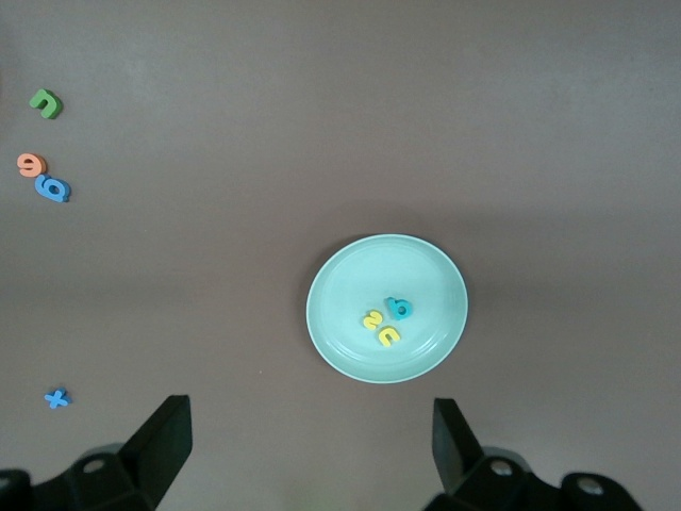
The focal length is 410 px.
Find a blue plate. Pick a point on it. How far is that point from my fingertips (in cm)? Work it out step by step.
Where the fingertips would meet: at (316, 407), depth: about 16.4 cm
Blue plate: at (381, 266), depth: about 50.7 cm
Ahead = object depth - fingertip depth = 50.7 - 16.4 = 34.3 cm
Right of the fingertips: about 5.8 cm
Down from the fingertips: about -4.8 cm
Total distance = sqrt(ahead^2 + right^2 + down^2) = sqrt(34.3^2 + 5.8^2 + (-4.8)^2) = 35.1 cm
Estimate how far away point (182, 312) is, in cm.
52.1
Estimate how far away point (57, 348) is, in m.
0.529
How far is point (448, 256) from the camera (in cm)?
51.3
